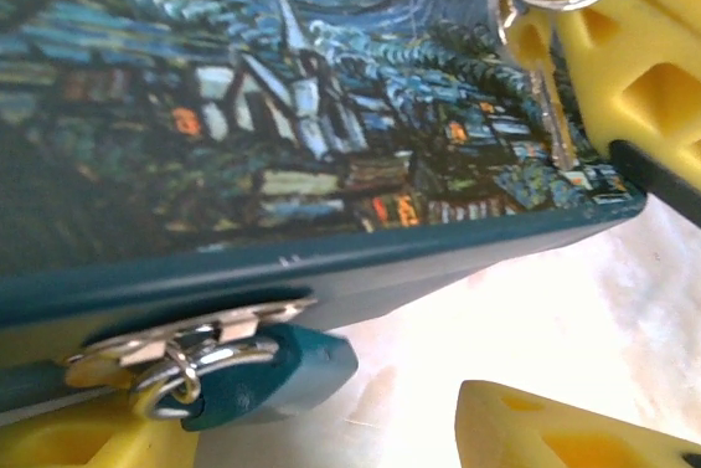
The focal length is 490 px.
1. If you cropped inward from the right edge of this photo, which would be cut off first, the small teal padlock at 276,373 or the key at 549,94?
the key
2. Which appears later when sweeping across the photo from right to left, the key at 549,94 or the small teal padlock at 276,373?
the small teal padlock
